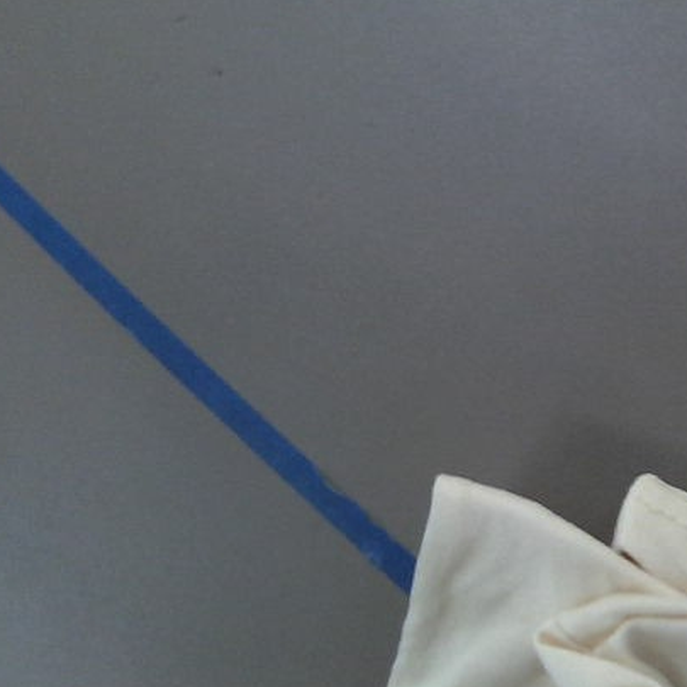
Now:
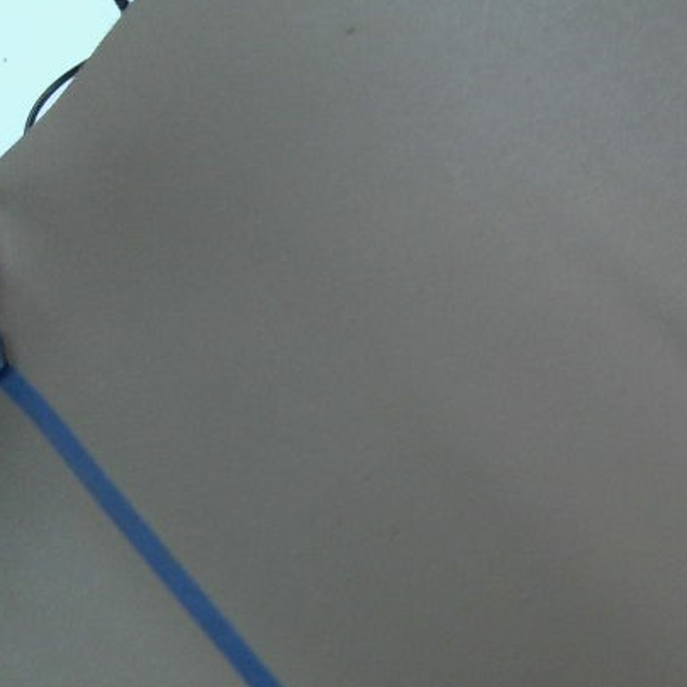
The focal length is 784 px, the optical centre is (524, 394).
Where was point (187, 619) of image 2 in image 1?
[13, 232]
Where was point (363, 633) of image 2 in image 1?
[199, 207]
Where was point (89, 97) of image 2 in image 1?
out of view
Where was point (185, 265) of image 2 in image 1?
out of view
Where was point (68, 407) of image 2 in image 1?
out of view
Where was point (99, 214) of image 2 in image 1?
out of view
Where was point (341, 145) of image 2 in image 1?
out of view
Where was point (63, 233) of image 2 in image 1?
out of view
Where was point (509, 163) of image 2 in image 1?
out of view
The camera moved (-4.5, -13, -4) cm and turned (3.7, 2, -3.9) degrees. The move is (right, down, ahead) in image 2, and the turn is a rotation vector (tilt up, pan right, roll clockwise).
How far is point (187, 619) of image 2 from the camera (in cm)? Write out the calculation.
In image 1: (13, 232)
Lens distortion: small
With the camera's turn undone = (13, 232) rotated by (-3.7, -2, 3.9) degrees = (-9, 245)
Disparity in y = 245 − 619 = -374 px
Pixels from centre = 245 − 394 = -149 px
Depth = (focal length × move down − pixels from centre × move ahead) ÷ disparity = (784 × (-13) − (-149) × (-4)) ÷ (-374) = (-10192 − 596) ÷ (-374) = -10788 ÷ (-374) = 28.8 cm
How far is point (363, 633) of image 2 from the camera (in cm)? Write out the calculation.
In image 1: (199, 207)
Lens distortion: small
With the camera's turn undone = (199, 207) rotated by (-3.7, -2, 3.9) degrees = (183, 235)
Disparity in y = 235 − 633 = -398 px
Pixels from centre = 235 − 394 = -159 px
Depth = (focal length × move down − pixels from centre × move ahead) ÷ disparity = (784 × (-13) − (-159) × (-4)) ÷ (-398) = (-10192 − 636) ÷ (-398) = -10828 ÷ (-398) = 27.2 cm
